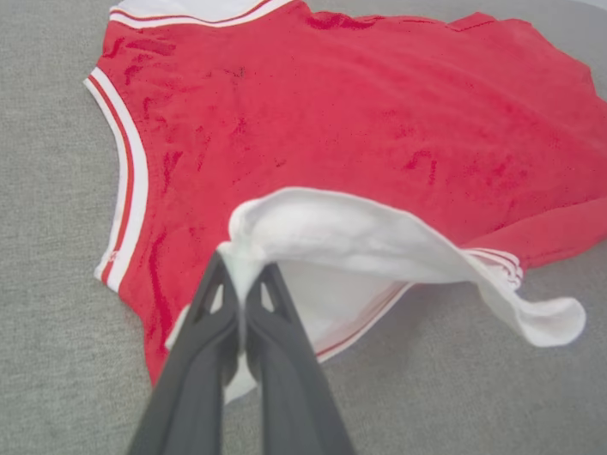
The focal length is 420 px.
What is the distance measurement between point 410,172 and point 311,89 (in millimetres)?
97

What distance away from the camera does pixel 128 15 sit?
0.318 metres

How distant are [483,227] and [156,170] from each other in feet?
0.683

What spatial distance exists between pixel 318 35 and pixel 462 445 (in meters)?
0.318

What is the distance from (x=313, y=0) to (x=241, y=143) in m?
0.229

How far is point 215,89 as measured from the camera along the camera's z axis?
11.56 inches

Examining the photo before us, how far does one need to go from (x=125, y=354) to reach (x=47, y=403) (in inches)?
1.47

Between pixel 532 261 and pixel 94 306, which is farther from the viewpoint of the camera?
pixel 532 261

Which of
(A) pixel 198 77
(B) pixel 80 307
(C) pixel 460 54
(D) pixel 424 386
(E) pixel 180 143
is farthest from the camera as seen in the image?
(C) pixel 460 54

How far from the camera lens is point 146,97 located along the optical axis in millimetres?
272

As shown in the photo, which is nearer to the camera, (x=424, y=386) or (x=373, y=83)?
(x=424, y=386)

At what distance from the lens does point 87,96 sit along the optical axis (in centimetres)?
26.7

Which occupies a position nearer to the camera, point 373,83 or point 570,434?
point 570,434

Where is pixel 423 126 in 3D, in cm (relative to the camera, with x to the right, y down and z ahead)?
(8.8, -7.5, 32.4)

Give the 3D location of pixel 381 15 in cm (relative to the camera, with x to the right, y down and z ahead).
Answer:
(7.5, -20.6, 41.5)

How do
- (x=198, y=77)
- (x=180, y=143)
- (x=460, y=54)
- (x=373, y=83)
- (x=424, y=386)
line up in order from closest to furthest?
(x=424, y=386) < (x=180, y=143) < (x=198, y=77) < (x=373, y=83) < (x=460, y=54)

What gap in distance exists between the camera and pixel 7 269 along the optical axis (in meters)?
0.191

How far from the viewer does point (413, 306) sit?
24.3 centimetres

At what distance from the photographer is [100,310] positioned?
19.4 cm

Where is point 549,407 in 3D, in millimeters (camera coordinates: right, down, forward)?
(134, 99, 242)

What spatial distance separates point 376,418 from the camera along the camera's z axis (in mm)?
210

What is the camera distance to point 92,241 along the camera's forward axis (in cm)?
21.0

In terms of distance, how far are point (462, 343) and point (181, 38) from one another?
290 mm
